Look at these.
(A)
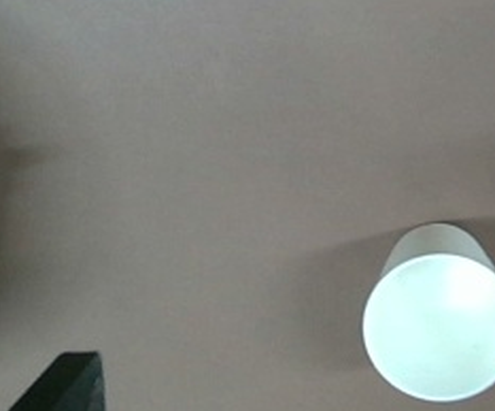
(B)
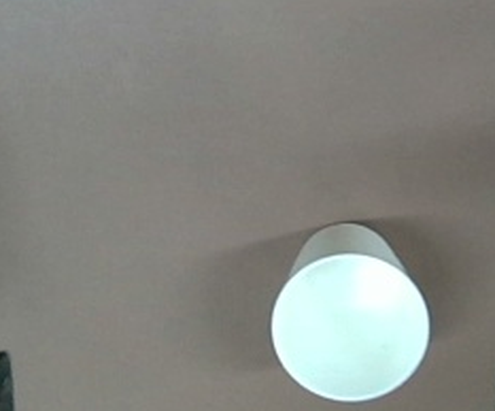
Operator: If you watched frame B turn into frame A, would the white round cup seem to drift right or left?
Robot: Right
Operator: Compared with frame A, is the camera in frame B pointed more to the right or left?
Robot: Right
